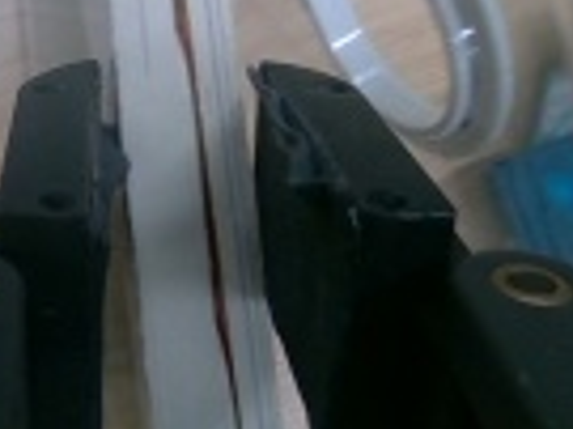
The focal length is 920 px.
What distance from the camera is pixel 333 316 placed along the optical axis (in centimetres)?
8.6

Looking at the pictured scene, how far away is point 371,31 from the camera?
24.8cm

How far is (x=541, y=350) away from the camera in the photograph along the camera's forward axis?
72mm

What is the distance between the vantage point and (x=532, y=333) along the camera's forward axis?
0.074 metres

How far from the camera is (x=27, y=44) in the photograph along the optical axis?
0.209m

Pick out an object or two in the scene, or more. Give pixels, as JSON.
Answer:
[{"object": "thin book", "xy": [176, 256]}]

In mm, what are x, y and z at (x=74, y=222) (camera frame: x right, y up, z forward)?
(-18, -1, 78)

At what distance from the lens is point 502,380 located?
70 mm

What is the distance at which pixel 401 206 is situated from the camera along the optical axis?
83mm

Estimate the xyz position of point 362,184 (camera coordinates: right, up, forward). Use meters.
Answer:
(0.006, 0.003, 0.085)

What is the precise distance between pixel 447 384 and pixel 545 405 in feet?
0.048

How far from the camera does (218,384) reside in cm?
10.1
